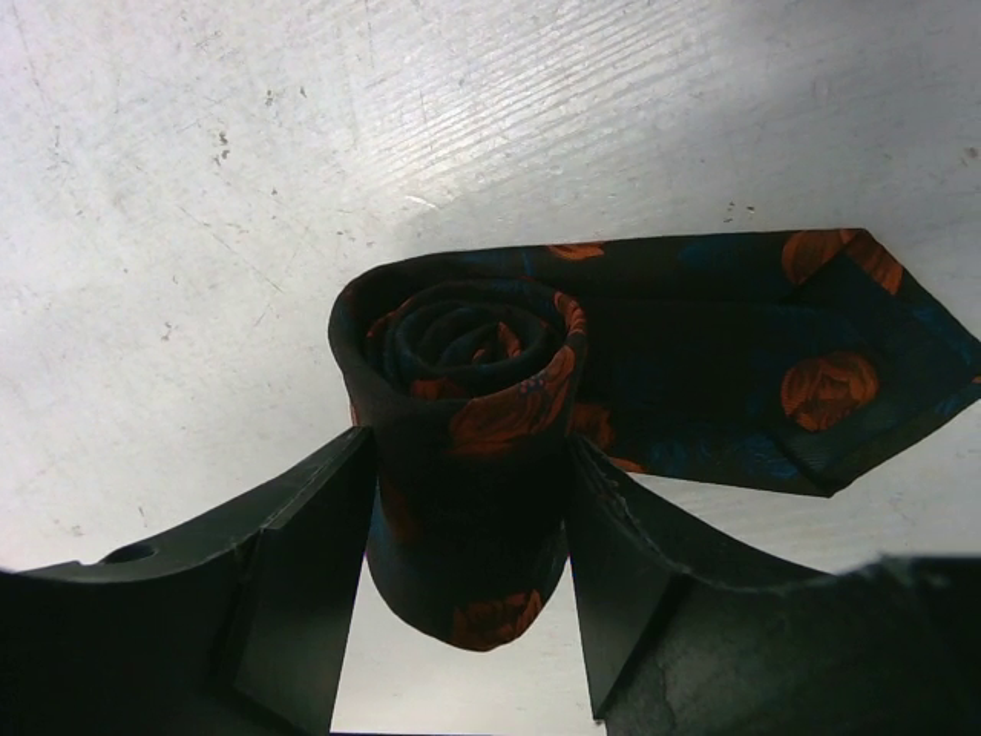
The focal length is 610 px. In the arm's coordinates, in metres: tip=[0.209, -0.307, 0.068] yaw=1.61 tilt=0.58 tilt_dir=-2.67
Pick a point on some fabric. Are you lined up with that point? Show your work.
Fabric: at (771, 361)
Going straight down, the gripper lands at: (467, 444)
Error right in the image ≈ 0.074 m
Error up in the image ≈ 0.015 m
Image right, in the arm's axes = (cos(yaw), sin(yaw)) = (cos(1.61), sin(1.61)) = (-0.039, 0.999)
Image up, in the arm's axes = (-sin(yaw), cos(yaw)) = (-0.999, -0.039)
Move = error right × image right + error up × image up = 0.074 × (-0.039, 0.999) + 0.015 × (-0.999, -0.039) = (-0.018, 0.073) m
Goal = tip + move = (0.209, -0.307) + (-0.018, 0.073) = (0.191, -0.234) m
Distance to move = √((-0.018)² + 0.073²) = 0.075 m
Lined up (within 0.02 m)? 0.075 ≥ 0.02, so no
